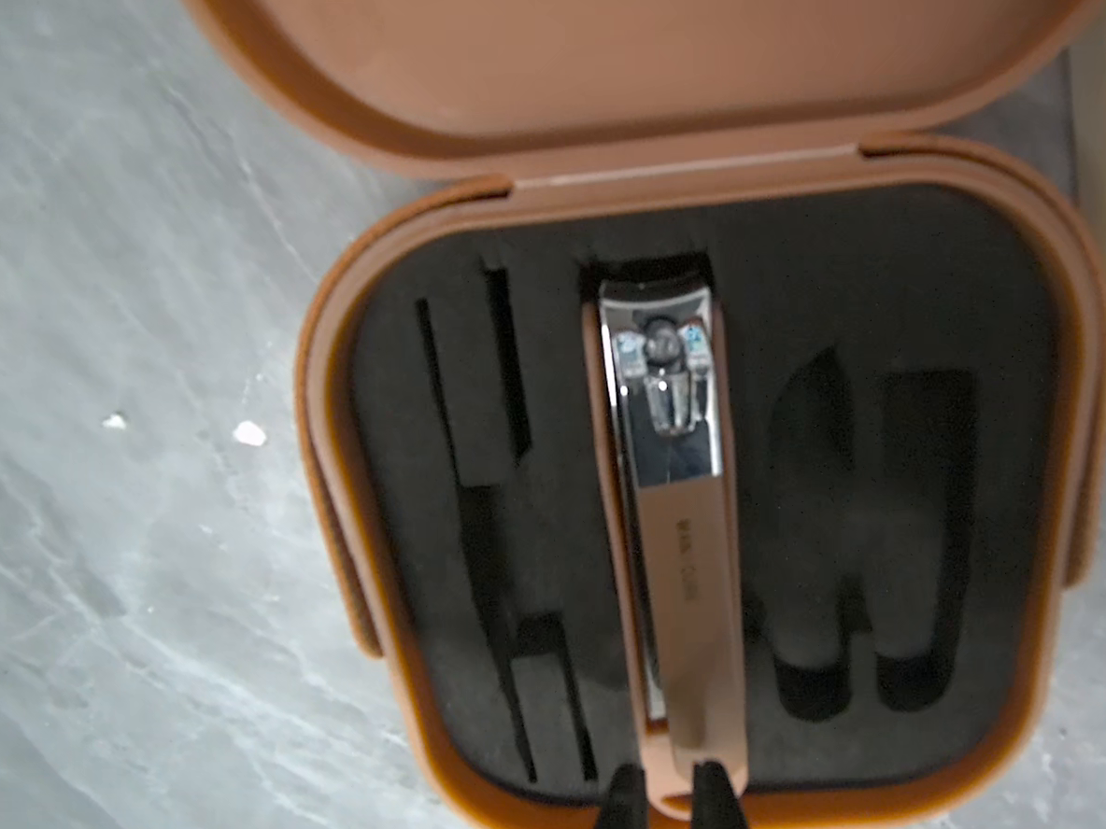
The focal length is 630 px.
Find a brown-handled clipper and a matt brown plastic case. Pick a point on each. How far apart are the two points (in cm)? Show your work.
Brown-handled clipper: at (653, 325), depth ≈ 7.9 cm
Matt brown plastic case: at (671, 79), depth ≈ 7.1 cm
Gap in the image plane ≈ 2.4 cm
Depth gap = 7.9 − 7.1 = 0.8 cm
Straight-line distance = √(gap in the image plane² + depth gap²) = √(2.4² + 0.8²) = 2.5 cm
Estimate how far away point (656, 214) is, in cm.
7.6
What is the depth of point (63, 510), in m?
0.110
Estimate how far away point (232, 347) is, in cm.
10.0
